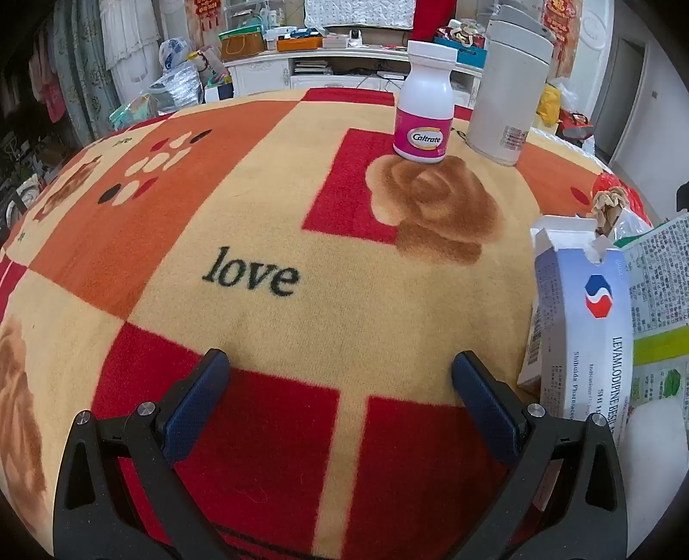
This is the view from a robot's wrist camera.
What depth does the camera see the point at <315, 196> at (cm)? Roughly is fine. Answer: 17 centimetres
closer one? the point at <360, 472> / the point at <503, 82> Answer: the point at <360, 472>
Does the point at <219, 433> appear closer to the camera than the point at <370, 163> in this picture? Answer yes or no. Answer: yes
Give me the depth of the point at <317, 450>. Give it in cm. Roughly is fine. Answer: 9 centimetres
Find the depth of the point at <248, 380>. Give it in cm. Roughly is fine. Answer: 10 centimetres
How distant is the point at <219, 433> from the point at <315, 196> (cm)? Roughly is fine. Answer: 15 centimetres
